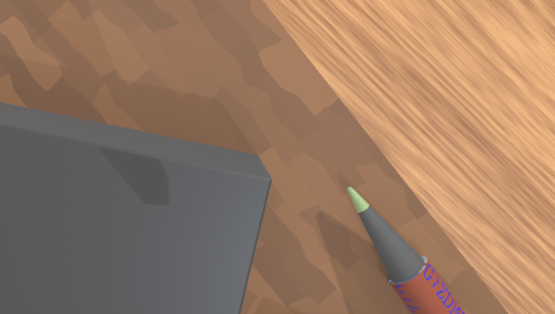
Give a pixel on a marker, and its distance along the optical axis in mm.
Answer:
(434, 308), 259 mm

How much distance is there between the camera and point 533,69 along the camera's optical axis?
268 millimetres

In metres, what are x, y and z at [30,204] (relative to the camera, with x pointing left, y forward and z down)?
(0.076, 0.204, 0.015)

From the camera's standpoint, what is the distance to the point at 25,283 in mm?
208

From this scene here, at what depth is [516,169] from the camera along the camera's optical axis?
0.274 meters

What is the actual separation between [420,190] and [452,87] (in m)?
0.040

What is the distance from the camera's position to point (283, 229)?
0.264 metres

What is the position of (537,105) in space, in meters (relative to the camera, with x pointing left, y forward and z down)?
(-0.094, 0.270, -0.019)

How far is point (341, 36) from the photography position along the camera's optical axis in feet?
0.841

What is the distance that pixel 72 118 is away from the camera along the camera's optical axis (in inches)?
9.49

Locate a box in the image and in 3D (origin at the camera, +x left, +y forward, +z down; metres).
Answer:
[60, 265], at (0.068, 0.208, 0.034)

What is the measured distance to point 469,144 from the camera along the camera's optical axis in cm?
27.0

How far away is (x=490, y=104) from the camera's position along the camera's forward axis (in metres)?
0.268
